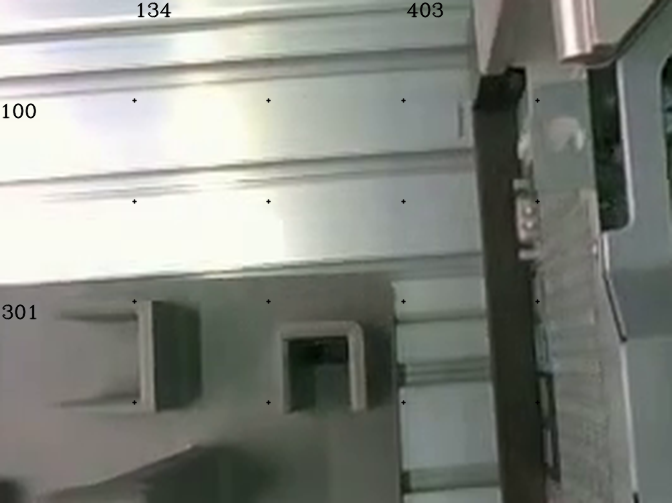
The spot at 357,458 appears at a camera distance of 365 mm.
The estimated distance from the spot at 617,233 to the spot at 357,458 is 176 mm.
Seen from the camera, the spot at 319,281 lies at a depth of 374 mm.
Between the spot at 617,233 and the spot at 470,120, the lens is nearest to the spot at 617,233.
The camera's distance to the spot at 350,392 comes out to 359 mm.
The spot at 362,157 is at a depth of 382 mm.
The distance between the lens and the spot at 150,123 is 390 mm.
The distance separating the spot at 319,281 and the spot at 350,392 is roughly 44 mm.
